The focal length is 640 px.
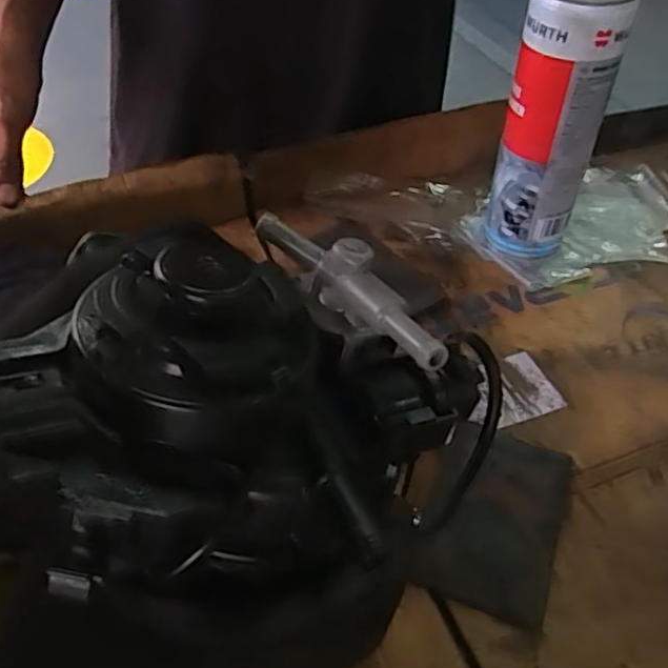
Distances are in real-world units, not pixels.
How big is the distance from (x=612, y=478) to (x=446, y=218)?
265mm

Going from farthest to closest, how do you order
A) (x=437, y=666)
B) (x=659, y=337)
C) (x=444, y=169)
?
(x=444, y=169) > (x=659, y=337) > (x=437, y=666)

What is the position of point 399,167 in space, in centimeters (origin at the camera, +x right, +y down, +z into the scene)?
(5.9, -15.1, 57.6)

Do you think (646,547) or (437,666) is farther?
(646,547)

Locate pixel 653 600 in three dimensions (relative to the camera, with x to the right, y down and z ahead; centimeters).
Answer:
(16.2, 13.5, 32.6)

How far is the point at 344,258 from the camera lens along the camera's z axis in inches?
8.10

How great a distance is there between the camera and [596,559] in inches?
13.48

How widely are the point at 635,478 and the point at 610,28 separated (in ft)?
0.907

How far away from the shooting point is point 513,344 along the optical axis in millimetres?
457

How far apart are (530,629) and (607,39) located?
1.149 ft

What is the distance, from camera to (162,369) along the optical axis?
16.3cm

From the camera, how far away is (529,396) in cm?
42.3

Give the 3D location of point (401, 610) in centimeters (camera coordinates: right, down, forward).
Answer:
(3.3, 13.6, 31.5)

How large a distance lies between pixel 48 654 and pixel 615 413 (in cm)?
34.8

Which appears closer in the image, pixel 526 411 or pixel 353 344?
pixel 353 344

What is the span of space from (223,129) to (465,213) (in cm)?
23.3

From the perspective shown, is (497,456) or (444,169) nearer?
(497,456)

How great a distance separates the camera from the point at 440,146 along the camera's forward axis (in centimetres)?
57.1

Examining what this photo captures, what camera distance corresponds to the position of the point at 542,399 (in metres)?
0.421

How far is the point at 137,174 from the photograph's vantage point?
48.8 centimetres

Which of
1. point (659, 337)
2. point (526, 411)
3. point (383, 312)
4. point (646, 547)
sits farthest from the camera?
point (659, 337)

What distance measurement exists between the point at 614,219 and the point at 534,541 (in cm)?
34.4

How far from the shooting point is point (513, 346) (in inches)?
17.92
